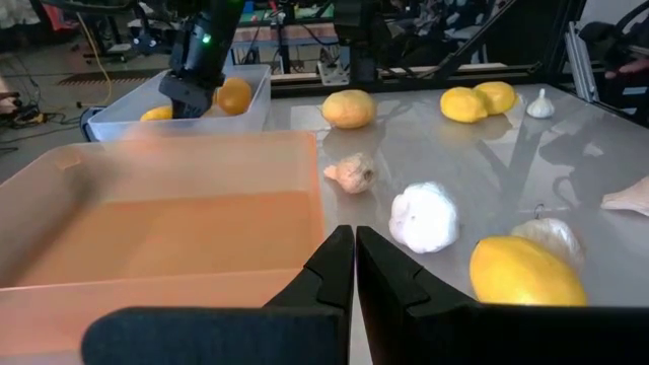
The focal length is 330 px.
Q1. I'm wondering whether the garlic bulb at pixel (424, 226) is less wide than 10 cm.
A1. Yes.

